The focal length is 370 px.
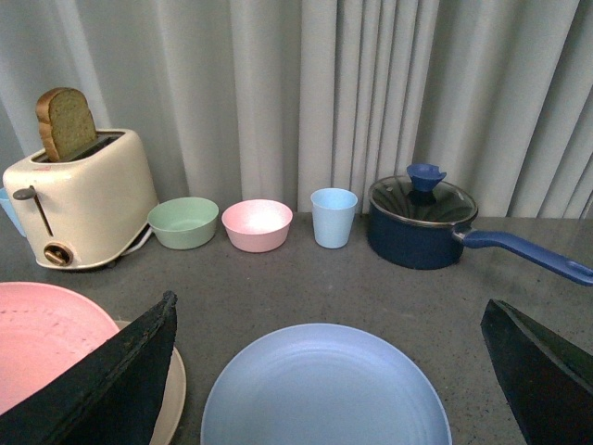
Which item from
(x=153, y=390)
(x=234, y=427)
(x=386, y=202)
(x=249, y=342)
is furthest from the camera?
(x=386, y=202)

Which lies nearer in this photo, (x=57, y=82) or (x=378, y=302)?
(x=378, y=302)

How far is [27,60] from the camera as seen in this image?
23.70 inches

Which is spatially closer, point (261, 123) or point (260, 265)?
point (260, 265)

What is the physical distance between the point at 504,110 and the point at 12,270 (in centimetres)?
81.8

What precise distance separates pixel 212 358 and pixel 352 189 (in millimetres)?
395

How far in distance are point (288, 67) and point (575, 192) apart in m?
0.563

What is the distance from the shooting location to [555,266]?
429 millimetres

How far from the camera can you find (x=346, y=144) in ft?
2.066

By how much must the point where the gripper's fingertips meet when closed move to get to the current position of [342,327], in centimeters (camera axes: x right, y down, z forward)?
(4.4, 9.3, 32.1)

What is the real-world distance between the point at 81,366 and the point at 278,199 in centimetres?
64.6

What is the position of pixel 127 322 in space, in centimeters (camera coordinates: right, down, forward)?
(-21.3, 11.9, 46.0)

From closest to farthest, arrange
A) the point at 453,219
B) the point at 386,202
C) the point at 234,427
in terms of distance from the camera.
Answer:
the point at 234,427
the point at 453,219
the point at 386,202

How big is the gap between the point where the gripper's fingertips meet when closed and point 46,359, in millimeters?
290

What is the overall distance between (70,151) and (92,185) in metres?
0.098

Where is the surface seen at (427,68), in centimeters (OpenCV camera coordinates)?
(20.5, -24.9, 57.5)

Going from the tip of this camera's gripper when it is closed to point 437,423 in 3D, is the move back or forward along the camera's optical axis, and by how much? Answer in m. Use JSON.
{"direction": "forward", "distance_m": 0.230}

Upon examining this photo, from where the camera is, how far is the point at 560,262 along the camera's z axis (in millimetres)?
428

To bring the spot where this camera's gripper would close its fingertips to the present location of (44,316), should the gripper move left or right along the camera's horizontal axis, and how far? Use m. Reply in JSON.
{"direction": "left", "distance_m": 0.209}

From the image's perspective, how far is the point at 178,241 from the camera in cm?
58.7

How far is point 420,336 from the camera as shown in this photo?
45.0 cm

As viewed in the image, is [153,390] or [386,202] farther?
[386,202]

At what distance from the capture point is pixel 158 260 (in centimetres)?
57.4

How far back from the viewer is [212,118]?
25.56 inches

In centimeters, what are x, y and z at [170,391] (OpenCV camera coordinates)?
(-12.3, 16.0, 35.6)

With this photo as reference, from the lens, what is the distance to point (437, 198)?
571mm

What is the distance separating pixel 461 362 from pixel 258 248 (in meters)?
0.325
